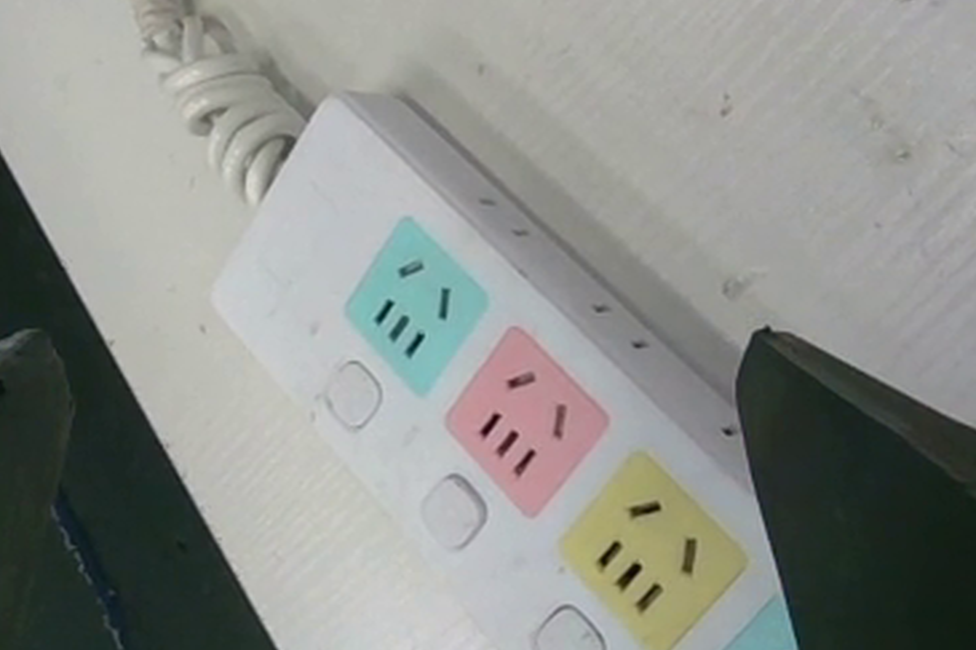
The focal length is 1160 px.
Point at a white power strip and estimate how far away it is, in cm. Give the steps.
Location: (528, 426)
Endpoints: (453, 582), (698, 379)
Apparent span = √((698 − 453)² + (582 − 379)²) = 318 px
Actual span ≈ 7.8 cm
Depth = focal length × actual span / apparent span = 1160 × 7.8 / 318 = 28.5 cm
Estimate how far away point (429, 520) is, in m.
0.286
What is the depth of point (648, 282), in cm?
28.4
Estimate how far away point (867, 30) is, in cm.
25.4
